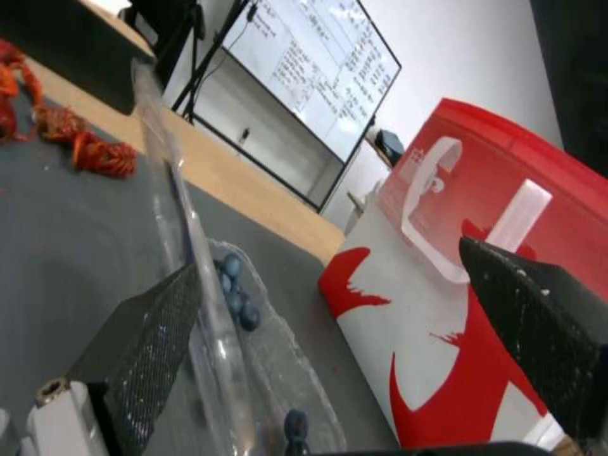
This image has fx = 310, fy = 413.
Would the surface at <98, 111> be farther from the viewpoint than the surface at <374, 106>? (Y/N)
N.
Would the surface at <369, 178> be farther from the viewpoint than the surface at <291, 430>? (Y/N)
Y.
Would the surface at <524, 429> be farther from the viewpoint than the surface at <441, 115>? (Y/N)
N.
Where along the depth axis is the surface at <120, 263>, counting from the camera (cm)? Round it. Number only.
25
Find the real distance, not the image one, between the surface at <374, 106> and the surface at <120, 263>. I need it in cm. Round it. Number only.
327
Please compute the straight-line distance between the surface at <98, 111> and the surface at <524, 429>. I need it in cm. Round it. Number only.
54
